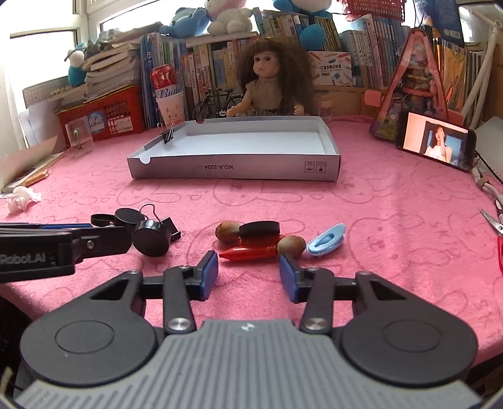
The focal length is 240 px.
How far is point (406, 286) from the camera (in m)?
0.140
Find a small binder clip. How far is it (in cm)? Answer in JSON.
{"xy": [170, 134], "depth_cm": 43.8}
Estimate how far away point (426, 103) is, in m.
0.337
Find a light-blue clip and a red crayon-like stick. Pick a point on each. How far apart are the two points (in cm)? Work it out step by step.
Light-blue clip: at (327, 242), depth ≈ 18.3 cm
Red crayon-like stick: at (248, 253), depth ≈ 18.1 cm
Gap in the image plane ≈ 6.5 cm
Depth gap = 18.3 − 18.1 = 0.2 cm
Total distance = √(gap in the image plane² + depth gap²) = √(6.5² + 0.2²) = 6.5 cm
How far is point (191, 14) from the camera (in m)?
0.526
